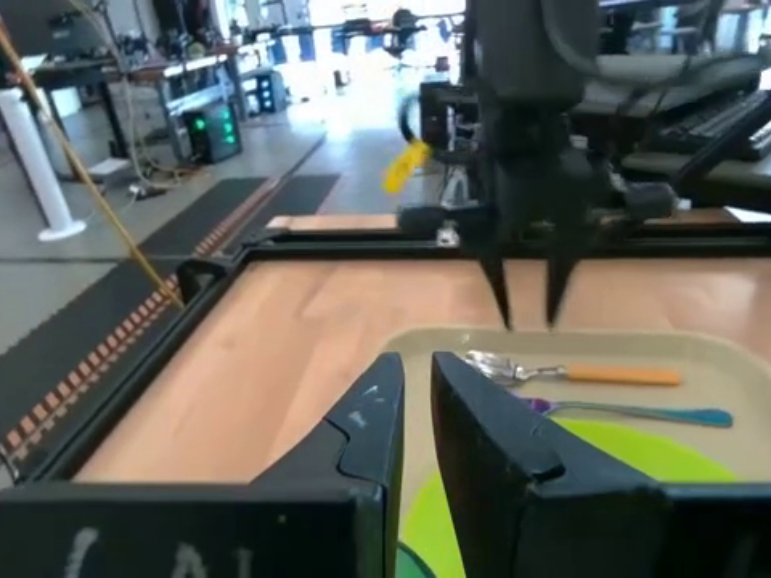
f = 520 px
To be in line with the orange handle, the fingertips should slide 9.5 in to the right.
Counting only the direction the gripper points, the orange handle is ahead of the jaw tips by 13.0 in.
